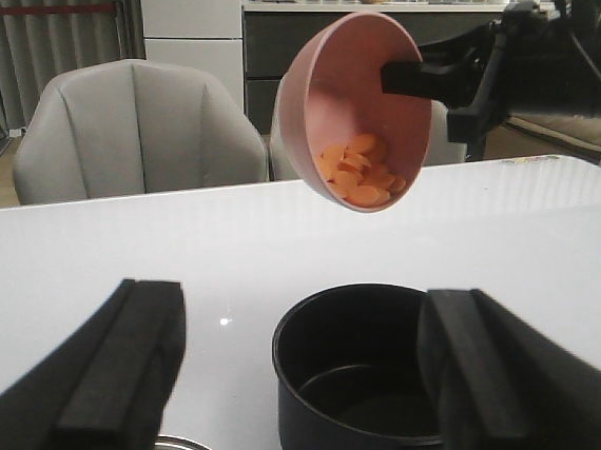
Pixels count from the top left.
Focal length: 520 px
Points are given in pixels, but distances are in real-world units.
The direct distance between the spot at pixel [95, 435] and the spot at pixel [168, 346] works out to 24 millimetres.
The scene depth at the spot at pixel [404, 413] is 447 millimetres.
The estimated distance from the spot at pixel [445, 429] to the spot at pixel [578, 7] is 286 millimetres.
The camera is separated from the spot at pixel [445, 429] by 94 millimetres.
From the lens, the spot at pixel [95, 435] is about 71 millimetres away.
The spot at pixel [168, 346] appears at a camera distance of 94 millimetres.
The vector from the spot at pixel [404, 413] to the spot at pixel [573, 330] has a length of 232 millimetres.
